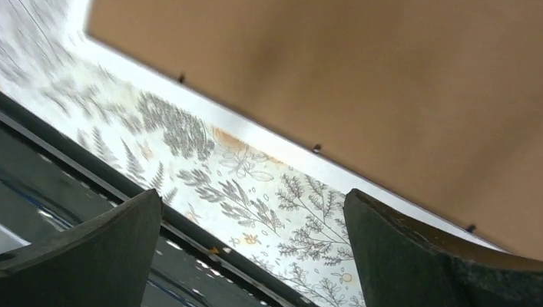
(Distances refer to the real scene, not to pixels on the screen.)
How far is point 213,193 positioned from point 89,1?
0.190m

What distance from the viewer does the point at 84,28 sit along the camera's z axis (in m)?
0.261

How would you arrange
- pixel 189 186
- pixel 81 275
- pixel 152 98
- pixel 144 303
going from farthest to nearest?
pixel 144 303, pixel 189 186, pixel 152 98, pixel 81 275

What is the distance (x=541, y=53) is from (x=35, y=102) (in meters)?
0.413

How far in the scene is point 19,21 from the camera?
0.949 ft

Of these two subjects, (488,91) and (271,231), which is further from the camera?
(271,231)

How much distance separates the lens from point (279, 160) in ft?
0.941

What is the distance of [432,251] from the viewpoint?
0.262 ft

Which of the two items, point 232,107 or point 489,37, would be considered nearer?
point 489,37

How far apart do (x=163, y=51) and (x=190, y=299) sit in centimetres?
25.9

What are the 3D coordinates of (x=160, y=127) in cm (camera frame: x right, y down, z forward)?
(-10.1, -2.4, 29.7)

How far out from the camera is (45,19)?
11.20 inches

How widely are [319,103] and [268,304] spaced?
0.700 ft

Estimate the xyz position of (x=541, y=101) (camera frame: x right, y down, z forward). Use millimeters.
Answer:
(174, -33, 222)

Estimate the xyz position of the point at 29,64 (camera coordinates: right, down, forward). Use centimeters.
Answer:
(-23.1, -8.5, 30.2)

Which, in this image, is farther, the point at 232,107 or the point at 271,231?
the point at 271,231

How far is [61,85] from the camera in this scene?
0.303 metres

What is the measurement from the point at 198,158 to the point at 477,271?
26.0 centimetres

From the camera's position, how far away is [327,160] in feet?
0.851

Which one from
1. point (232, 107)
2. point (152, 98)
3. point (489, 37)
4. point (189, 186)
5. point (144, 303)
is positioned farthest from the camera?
point (144, 303)

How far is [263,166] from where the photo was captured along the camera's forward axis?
0.291 m

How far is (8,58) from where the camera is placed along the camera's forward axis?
304mm

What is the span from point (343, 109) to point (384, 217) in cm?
15.0
